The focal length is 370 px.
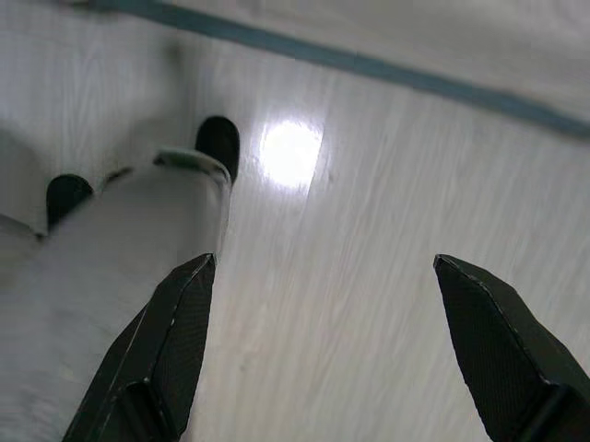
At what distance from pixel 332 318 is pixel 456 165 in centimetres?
33.9

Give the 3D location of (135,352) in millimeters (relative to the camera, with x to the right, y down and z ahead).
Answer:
(-30, 26, 71)

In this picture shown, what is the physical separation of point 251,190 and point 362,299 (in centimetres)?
27.8

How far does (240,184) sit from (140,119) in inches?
6.80

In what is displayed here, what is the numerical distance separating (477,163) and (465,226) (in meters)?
0.109

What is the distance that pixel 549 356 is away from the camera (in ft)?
0.230

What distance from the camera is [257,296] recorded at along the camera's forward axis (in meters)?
0.640

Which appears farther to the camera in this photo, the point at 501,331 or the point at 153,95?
the point at 153,95

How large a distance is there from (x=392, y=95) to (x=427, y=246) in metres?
0.261

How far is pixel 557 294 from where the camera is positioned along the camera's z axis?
677 millimetres

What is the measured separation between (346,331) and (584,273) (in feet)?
1.476

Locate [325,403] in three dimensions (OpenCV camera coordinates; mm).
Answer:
(59, 358, 715)

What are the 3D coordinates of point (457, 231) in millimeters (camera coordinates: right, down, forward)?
(280, 24, 641)

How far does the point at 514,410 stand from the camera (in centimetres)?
7.3

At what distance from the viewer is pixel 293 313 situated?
65.6cm

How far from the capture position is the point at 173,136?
0.554 metres

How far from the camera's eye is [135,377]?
0.067 metres

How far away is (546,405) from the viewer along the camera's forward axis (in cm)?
6.7

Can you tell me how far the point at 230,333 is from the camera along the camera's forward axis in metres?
0.655

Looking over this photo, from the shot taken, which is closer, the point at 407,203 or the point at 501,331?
the point at 501,331

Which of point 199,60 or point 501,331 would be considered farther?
point 199,60
